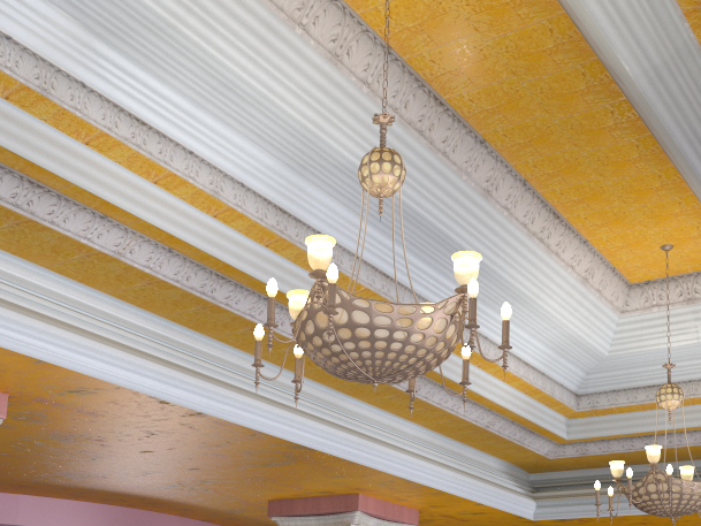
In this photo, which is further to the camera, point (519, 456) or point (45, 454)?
point (519, 456)

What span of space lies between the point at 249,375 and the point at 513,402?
2.68 meters

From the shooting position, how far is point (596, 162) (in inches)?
259

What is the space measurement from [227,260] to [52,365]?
3.62ft

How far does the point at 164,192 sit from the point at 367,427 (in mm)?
3123

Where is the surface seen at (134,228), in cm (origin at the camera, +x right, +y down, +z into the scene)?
(-110, -16, 519)

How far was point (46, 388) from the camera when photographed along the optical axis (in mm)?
5635

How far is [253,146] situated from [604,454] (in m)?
5.37

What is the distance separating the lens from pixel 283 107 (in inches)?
205

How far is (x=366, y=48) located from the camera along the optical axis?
545cm

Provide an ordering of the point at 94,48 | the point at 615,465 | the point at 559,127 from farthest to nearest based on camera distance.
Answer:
the point at 615,465
the point at 559,127
the point at 94,48

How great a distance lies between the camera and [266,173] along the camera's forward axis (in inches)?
221

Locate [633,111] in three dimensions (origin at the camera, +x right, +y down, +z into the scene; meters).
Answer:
(1.63, -0.84, 6.03)

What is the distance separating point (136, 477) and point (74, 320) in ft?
10.5

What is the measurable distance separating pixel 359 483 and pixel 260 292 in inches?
110

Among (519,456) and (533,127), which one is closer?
(533,127)

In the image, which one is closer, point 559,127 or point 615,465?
point 559,127

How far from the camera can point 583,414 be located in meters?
9.10

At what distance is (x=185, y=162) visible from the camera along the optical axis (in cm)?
519

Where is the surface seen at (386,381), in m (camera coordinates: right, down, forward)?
(0.14, 0.47, 3.99)

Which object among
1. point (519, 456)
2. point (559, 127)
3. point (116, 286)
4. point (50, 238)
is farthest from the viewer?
point (519, 456)

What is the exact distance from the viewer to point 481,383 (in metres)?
7.88

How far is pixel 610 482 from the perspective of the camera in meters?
9.80
